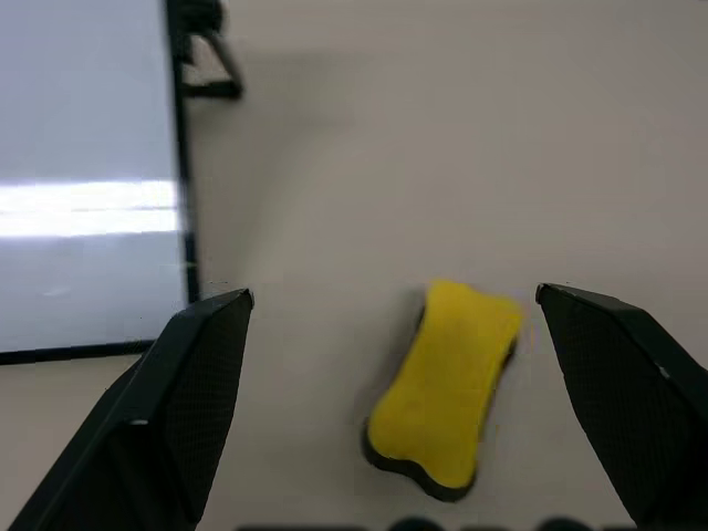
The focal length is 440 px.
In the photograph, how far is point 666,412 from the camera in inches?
2.49

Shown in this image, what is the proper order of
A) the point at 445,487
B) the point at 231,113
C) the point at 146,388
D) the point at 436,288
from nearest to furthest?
the point at 146,388, the point at 445,487, the point at 436,288, the point at 231,113

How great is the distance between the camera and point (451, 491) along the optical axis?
0.132 metres

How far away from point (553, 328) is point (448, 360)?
5.8 cm

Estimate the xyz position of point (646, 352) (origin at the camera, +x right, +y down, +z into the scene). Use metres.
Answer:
(0.047, 0.014, 0.067)

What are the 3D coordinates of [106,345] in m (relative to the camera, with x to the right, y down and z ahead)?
(-0.090, 0.030, 0.161)

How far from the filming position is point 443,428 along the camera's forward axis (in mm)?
140

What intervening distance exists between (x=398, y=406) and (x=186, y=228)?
10.1 centimetres

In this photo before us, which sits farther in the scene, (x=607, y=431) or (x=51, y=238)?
(x=51, y=238)

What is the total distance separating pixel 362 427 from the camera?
0.510 feet

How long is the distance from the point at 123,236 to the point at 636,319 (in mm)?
161

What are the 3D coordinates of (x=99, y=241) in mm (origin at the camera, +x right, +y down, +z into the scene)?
(-93, -9, 161)

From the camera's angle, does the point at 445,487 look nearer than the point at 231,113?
Yes

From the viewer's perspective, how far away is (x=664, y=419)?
64 millimetres

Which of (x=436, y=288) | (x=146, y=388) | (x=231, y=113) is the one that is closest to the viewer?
(x=146, y=388)

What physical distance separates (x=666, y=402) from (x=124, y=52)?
7.65 inches

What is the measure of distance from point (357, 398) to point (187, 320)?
99mm

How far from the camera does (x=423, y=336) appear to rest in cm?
15.7

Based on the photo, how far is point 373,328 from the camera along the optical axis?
176 mm

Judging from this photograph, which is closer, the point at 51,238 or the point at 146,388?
the point at 146,388

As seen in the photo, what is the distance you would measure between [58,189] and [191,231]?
0.051 m

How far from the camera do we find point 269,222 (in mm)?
195

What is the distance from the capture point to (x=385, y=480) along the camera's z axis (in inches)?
5.78
